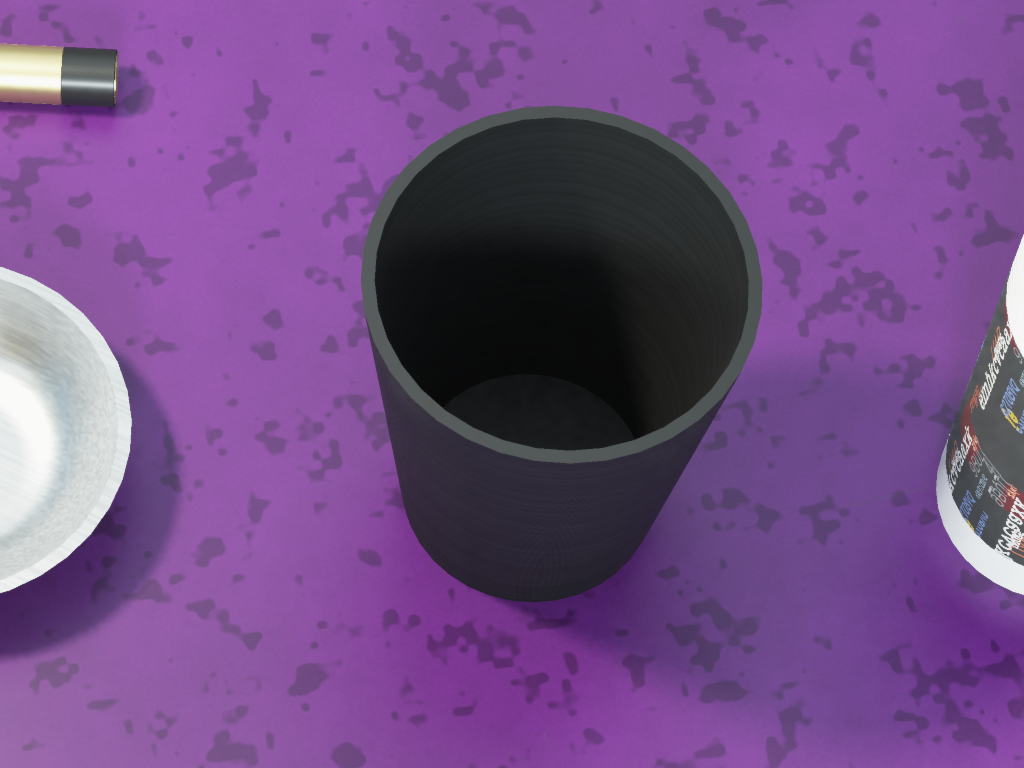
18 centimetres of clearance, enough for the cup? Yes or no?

yes

